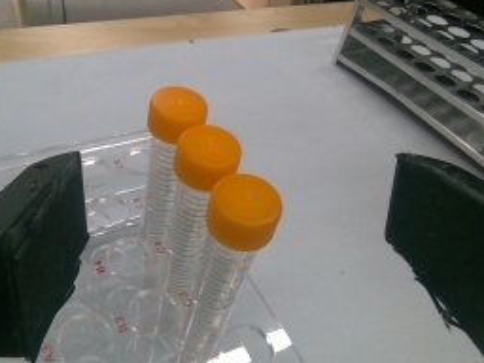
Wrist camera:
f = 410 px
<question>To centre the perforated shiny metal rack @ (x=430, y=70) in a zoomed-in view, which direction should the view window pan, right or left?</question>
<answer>right</answer>
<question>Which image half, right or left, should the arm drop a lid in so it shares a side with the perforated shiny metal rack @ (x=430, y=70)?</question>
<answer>right</answer>
